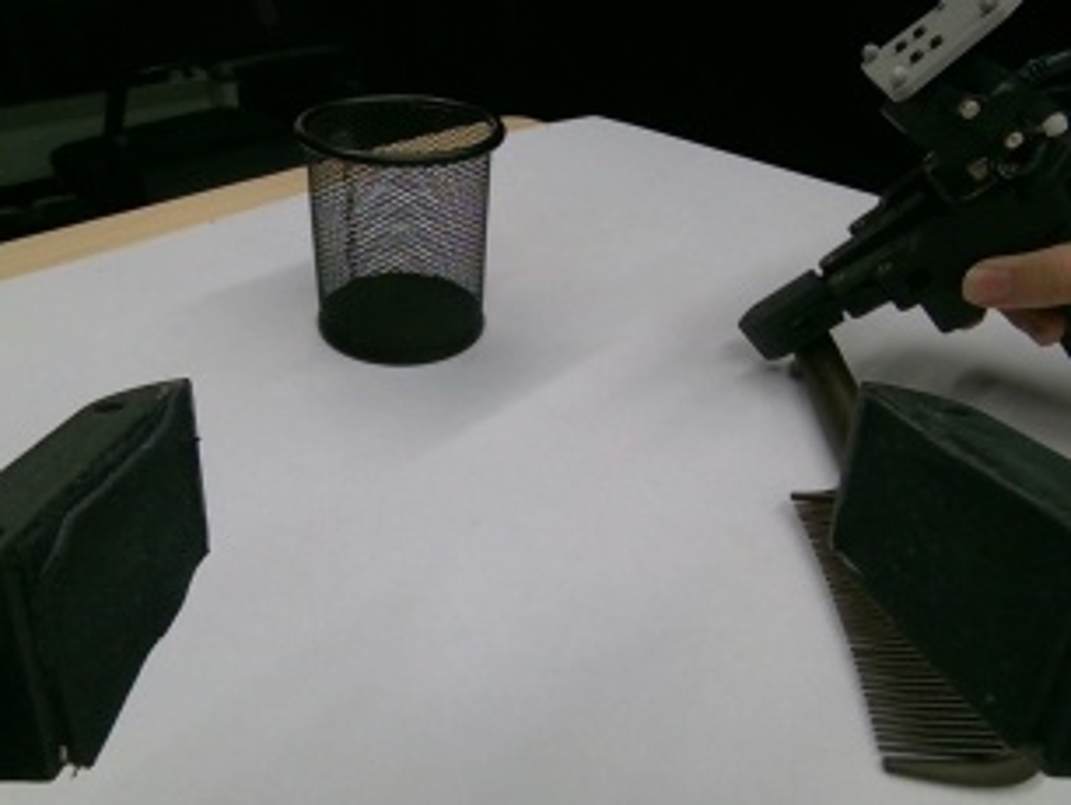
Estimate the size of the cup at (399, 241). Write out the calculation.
Actual span ≈ 12.7 cm
Edges: (399, 96), (399, 362)
Span in the image = 362 - 96 = 266 px
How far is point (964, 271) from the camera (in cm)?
29.2
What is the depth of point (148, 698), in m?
0.215
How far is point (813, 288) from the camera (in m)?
0.334
